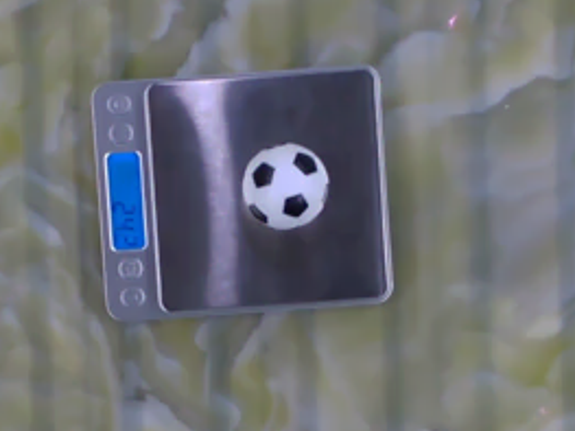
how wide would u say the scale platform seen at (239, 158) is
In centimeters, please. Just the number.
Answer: 12.8
